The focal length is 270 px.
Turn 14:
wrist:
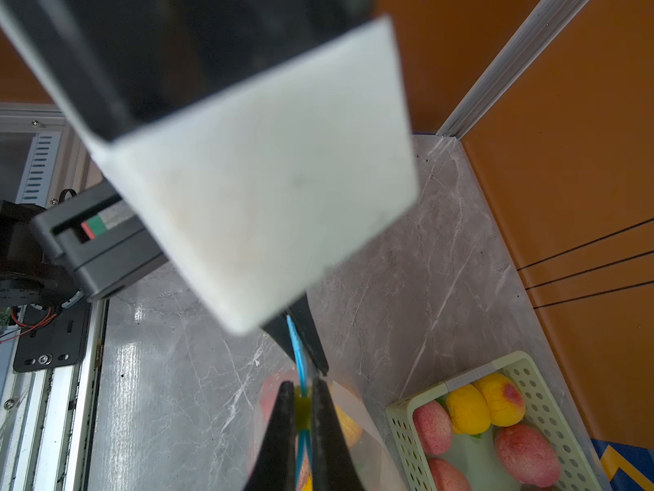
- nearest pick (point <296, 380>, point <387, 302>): Point <296, 380>
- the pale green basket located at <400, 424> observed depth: 14.5 inches
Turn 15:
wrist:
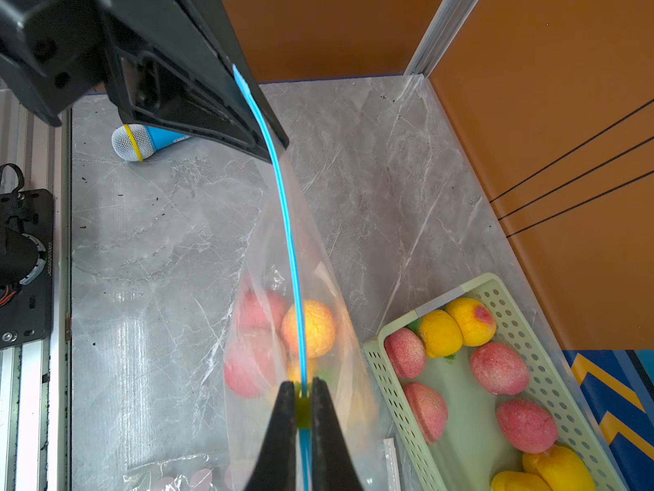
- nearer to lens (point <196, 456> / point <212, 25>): Point <212, 25>
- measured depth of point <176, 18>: 3.7 inches
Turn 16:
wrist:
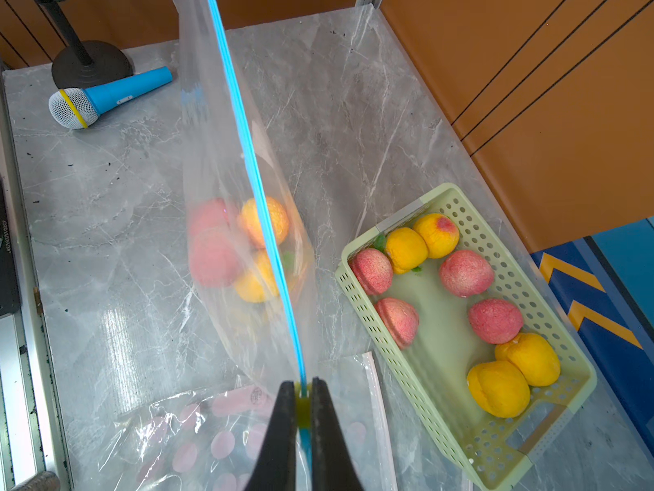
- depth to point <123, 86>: 15.7 inches
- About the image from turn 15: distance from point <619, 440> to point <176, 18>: 28.7 inches
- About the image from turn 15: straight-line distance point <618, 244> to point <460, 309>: 9.3 inches
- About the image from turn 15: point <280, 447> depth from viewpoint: 2.6 inches
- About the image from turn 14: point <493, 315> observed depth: 20.5 inches
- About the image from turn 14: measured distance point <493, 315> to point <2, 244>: 26.8 inches
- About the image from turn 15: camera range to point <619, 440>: 18.7 inches
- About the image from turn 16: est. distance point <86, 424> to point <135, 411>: 2.1 inches
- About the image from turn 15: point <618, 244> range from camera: 16.8 inches
